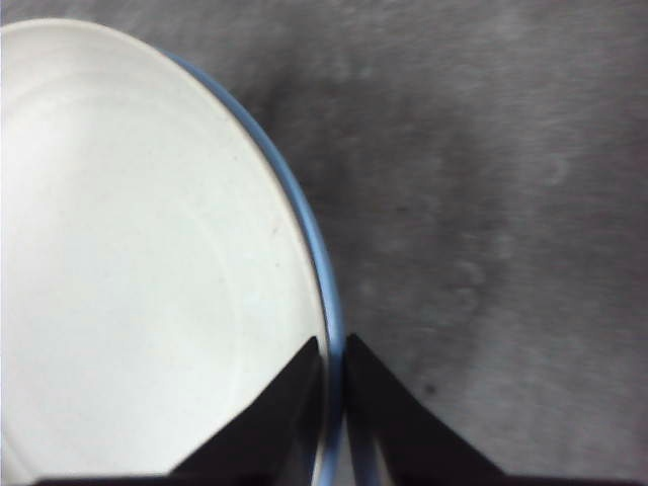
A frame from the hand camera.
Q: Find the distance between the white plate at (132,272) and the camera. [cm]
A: About 16.0 centimetres.
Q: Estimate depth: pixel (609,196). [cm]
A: About 20.1 centimetres.
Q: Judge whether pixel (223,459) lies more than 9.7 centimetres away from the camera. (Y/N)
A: N.
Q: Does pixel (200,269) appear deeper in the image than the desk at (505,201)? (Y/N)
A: N.
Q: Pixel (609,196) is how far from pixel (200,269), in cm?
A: About 17.4 centimetres.
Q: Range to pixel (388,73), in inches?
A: About 9.7 inches.
